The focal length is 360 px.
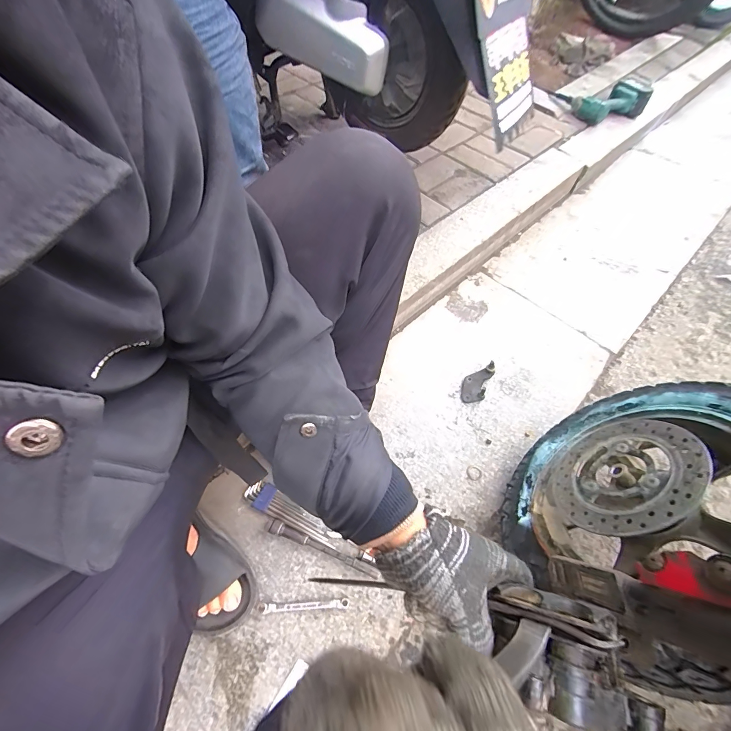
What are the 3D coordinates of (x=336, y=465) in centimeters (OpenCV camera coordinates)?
(-2.4, 8.1, 29.2)

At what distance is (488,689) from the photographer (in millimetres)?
122

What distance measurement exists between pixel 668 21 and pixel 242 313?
2550 mm

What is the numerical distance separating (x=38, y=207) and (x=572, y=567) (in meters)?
0.492

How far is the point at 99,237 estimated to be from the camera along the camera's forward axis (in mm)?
145

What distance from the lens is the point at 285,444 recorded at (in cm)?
29.2

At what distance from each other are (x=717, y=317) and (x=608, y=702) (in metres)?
1.066

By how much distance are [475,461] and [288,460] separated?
0.491 metres

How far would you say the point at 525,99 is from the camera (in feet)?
2.615

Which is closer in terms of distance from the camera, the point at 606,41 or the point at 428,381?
the point at 428,381

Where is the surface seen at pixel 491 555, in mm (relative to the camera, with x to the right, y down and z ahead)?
(103, 157, 296)

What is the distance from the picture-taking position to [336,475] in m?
0.292

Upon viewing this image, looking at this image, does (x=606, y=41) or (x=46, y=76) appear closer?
(x=46, y=76)

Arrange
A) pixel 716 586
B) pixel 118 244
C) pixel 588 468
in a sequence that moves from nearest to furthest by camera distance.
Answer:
pixel 118 244 → pixel 716 586 → pixel 588 468

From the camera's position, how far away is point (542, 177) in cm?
107.9

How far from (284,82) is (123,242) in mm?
1587

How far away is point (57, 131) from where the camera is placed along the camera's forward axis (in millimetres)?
112

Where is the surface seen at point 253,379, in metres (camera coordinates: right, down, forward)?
(-0.090, 0.012, 0.288)

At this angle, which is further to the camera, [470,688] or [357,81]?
[357,81]

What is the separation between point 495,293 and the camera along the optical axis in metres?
0.946

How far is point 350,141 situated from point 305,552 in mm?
584

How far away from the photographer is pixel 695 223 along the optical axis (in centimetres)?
109.6

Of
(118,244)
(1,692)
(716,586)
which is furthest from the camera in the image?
(716,586)
